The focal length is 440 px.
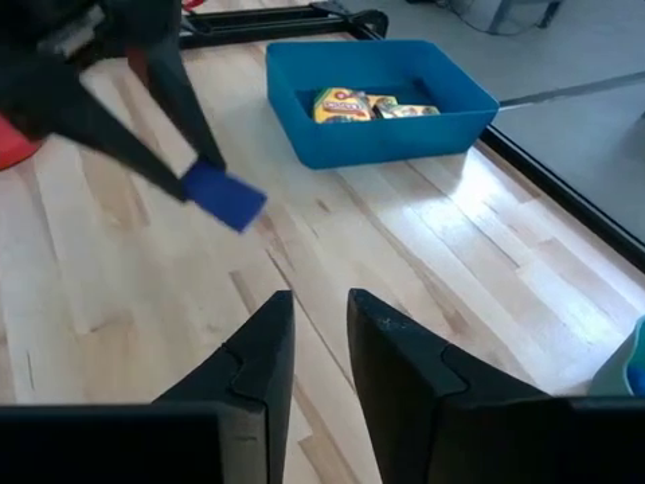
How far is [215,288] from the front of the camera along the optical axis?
1.239ft

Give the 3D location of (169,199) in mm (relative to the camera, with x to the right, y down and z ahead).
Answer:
(-156, -43, 438)

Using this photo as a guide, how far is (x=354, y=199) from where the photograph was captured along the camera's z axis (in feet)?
1.598

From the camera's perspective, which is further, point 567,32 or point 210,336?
point 567,32

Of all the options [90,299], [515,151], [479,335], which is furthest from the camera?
[515,151]

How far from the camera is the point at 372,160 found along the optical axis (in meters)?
0.528

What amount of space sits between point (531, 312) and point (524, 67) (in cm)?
293.7

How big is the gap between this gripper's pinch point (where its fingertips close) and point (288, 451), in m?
0.229

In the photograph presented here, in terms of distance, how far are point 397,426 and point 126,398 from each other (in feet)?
0.924

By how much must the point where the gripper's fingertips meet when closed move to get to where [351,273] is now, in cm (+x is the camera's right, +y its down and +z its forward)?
(2.4, 1.1, 30.7)

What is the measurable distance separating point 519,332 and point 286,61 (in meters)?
0.424

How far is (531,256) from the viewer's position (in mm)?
477

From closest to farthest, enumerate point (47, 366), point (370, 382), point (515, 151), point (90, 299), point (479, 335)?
point (370, 382)
point (47, 366)
point (90, 299)
point (479, 335)
point (515, 151)

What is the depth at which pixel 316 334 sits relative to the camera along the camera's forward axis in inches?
14.39

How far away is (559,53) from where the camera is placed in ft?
10.299

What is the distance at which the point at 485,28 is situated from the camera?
3202mm

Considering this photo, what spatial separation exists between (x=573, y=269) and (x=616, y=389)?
163 mm

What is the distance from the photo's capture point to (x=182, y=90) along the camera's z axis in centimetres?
17.6

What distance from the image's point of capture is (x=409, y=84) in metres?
0.671

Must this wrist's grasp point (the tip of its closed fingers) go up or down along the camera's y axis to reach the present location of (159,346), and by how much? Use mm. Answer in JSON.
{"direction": "down", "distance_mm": 62}

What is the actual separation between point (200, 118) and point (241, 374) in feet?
0.466

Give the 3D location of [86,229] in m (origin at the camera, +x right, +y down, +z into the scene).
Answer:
(-0.220, -0.012, 0.393)

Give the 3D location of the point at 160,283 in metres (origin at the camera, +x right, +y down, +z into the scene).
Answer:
(-0.140, 0.035, 0.370)

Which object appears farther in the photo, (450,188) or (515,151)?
(515,151)

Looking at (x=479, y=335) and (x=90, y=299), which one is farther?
(x=479, y=335)

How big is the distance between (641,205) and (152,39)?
244.7 centimetres

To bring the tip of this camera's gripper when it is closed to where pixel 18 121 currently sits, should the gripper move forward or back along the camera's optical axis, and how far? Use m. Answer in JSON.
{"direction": "forward", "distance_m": 0.051}
